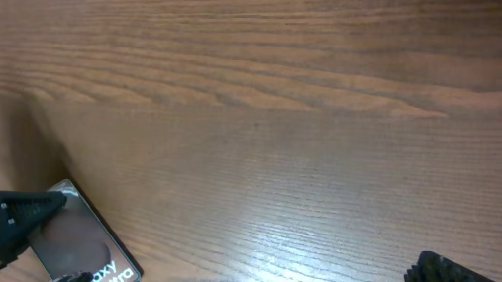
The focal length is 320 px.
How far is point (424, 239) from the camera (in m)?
0.270
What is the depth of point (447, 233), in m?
0.263
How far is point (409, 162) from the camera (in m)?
0.271
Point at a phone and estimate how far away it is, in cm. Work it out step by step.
Location: (76, 243)
Opposite edges: (47, 272), (107, 225)
Size in the image = sqrt((107 - 47)**2 + (272 - 225)**2) = 76 px
Real size ~ 8.7 cm
Distance = focal length * real size / size in the image = 320 * 8.7 / 76 = 36.6 cm
